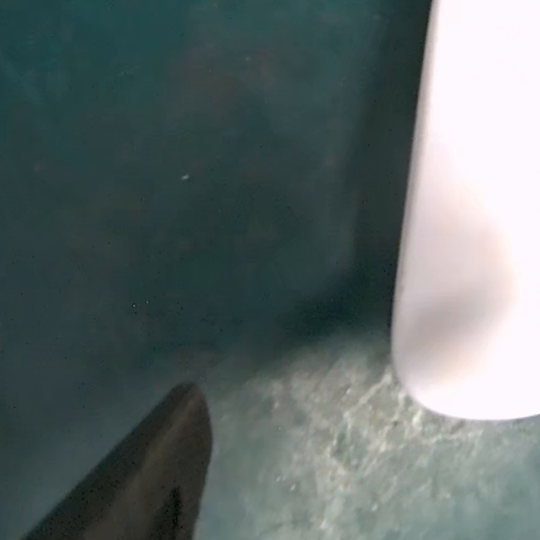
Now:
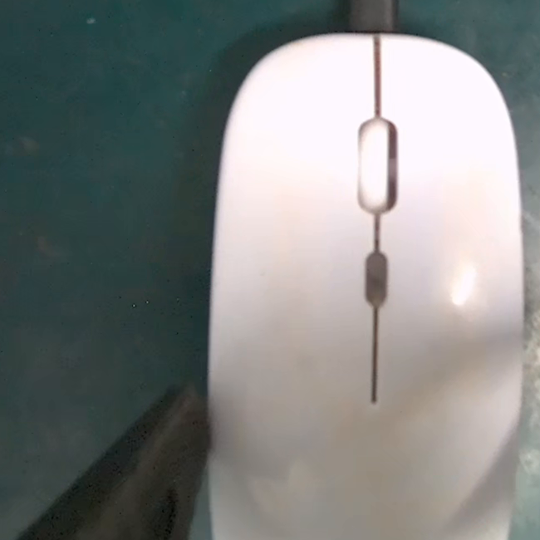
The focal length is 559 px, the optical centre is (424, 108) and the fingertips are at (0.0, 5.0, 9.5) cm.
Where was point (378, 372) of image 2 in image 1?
out of view
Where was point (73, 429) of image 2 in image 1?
[270, 227]
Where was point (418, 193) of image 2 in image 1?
out of view
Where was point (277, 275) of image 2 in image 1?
[484, 102]
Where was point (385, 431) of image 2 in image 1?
out of view
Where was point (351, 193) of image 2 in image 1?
[535, 51]
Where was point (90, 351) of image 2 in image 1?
[290, 167]
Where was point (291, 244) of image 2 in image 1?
[487, 82]
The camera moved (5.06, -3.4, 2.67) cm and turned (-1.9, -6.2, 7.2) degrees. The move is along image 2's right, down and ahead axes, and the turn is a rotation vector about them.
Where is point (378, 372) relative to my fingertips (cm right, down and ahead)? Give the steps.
Same point in image 1: out of view, so can't triangulate
Estimated depth: about 9.4 cm
Right of the camera: about -0.8 cm
Down from the camera: about 4.2 cm
Offset = (right, down, depth) - fingertips = (-0.8, 4.2, 9.4) - (0.0, 5.0, 9.5) = (-0.8, -0.8, -0.1) cm
Would closing now pinch that exact spot? yes
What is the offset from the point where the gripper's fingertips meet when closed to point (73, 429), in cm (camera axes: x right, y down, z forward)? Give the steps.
Same point in image 1: (270, 227)
Lens distortion: small
With the camera's turn undone = (270, 227) rotated by (1.9, 6.2, -7.2) degrees = (348, 219)
Parallax in x = 348 - 73 = 275 px
Pixels from centre = 348 - 424 = -76 px
Depth = (focal length * move right - pixels from centre * move ahead) / parallax = (559 * 5.06 - (-76) * 2.67) / 275 = (2828.54 - (-202.92)) / 275 = 3031.46 / 275 = 11.0 cm
Right of the camera: about -6.9 cm
Down from the camera: about 5.9 cm
Offset = (right, down, depth) - fingertips = (-6.9, 5.9, 11.0) - (0.0, 5.0, 9.5) = (-6.9, 0.9, 1.5) cm
Would closing now pinch that exact spot? no
